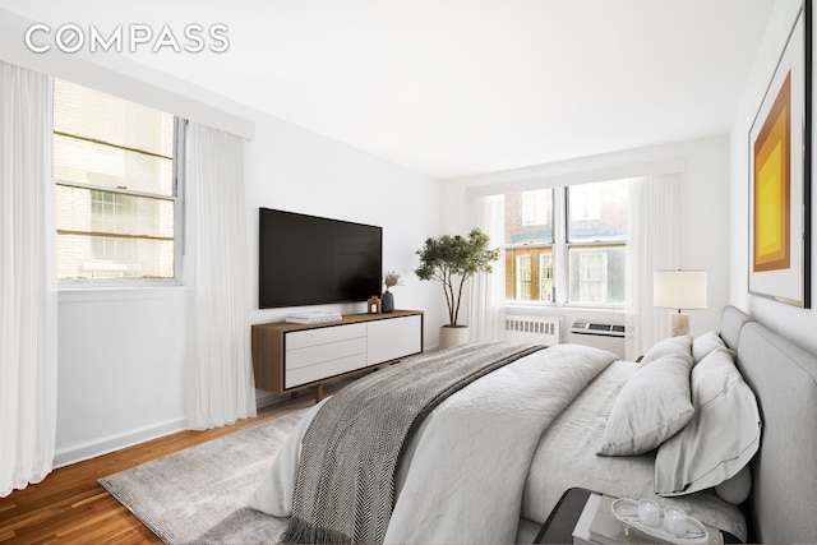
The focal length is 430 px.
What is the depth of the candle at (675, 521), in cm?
88.5
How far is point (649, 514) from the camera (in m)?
0.910
